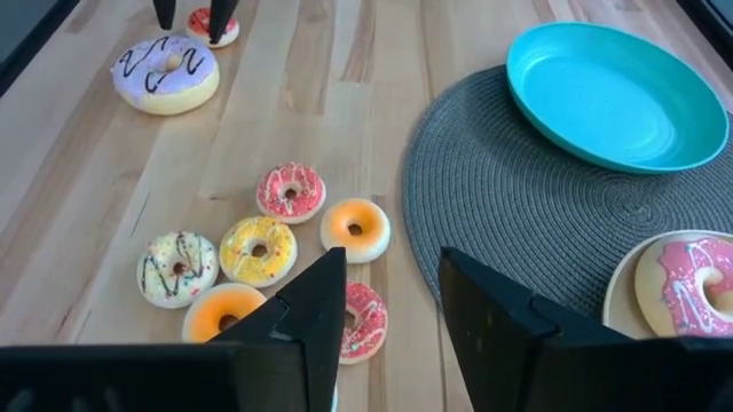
<question>Point (647, 63) — depth? Use inches.</question>
<answer>15.0</answer>
<question>Tell me: point (436, 92) or point (586, 221), which is nearer the camera?</question>
<answer>point (586, 221)</answer>
<question>Work out how far point (328, 349) is from the camera's viewpoint. Use inches.</question>
<answer>3.0</answer>
<question>How far does point (388, 55) lie from the point of view of this shot? Use inches.</question>
<answer>15.1</answer>
<question>How far away from the viewer does point (419, 304) sit? Use inches.</question>
<answer>9.6</answer>
<question>If I'm looking through this camera, how far away is point (347, 379)? Use inches.</question>
<answer>8.6</answer>
